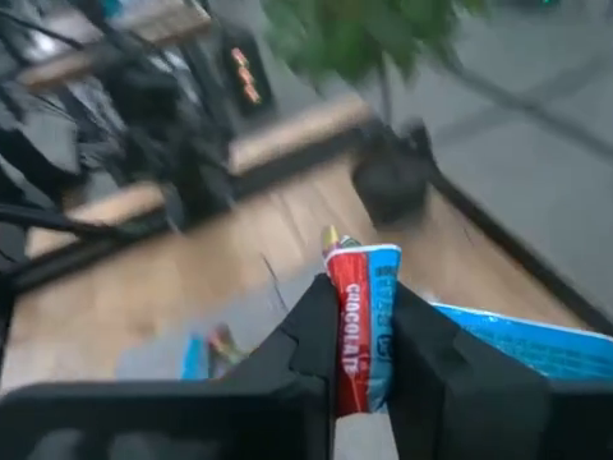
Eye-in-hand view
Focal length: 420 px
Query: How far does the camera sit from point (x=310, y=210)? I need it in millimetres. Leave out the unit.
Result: 704
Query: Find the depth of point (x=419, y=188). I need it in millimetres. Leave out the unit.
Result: 566
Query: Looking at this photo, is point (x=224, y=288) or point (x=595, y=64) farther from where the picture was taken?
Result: point (x=595, y=64)
